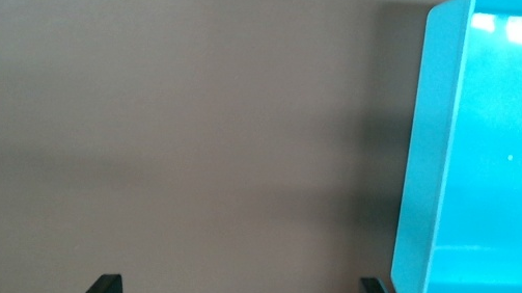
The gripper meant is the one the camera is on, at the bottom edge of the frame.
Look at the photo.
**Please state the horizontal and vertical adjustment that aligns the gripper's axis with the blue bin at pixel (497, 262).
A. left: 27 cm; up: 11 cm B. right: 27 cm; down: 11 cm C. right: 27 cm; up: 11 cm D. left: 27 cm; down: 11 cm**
B. right: 27 cm; down: 11 cm

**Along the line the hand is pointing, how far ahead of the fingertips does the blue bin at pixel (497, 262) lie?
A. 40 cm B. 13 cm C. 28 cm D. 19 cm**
C. 28 cm

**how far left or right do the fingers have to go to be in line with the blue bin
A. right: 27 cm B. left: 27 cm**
A. right: 27 cm

